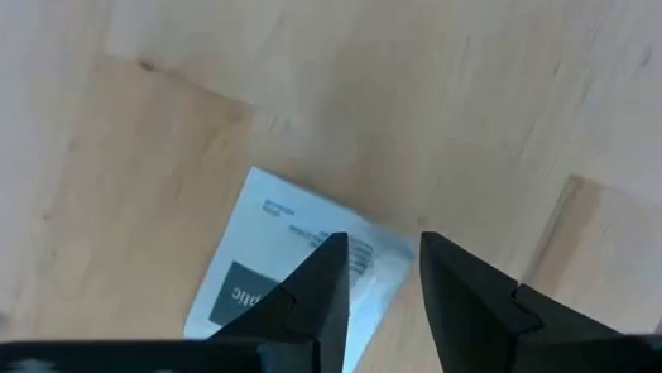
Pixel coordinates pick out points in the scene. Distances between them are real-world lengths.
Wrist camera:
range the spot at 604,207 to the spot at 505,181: 2.9 centimeters
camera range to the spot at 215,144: 11.4 centimeters
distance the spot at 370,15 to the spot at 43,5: 8.6 centimeters
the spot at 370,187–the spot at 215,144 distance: 4.4 centimeters
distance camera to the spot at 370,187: 11.3 centimeters
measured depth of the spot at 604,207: 10.9 centimeters
